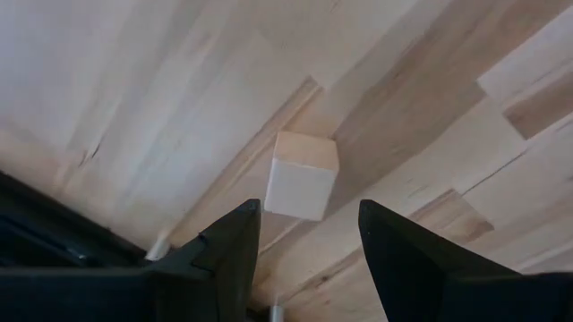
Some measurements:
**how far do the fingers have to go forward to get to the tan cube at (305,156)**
About 3 centimeters.

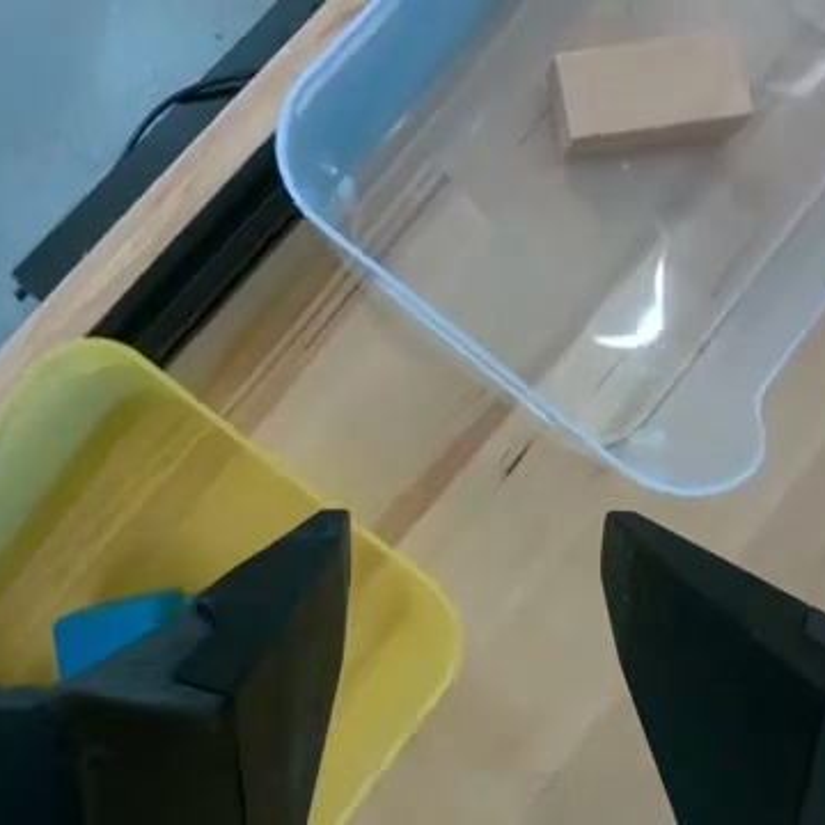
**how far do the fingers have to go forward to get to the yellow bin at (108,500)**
About 12 centimeters.

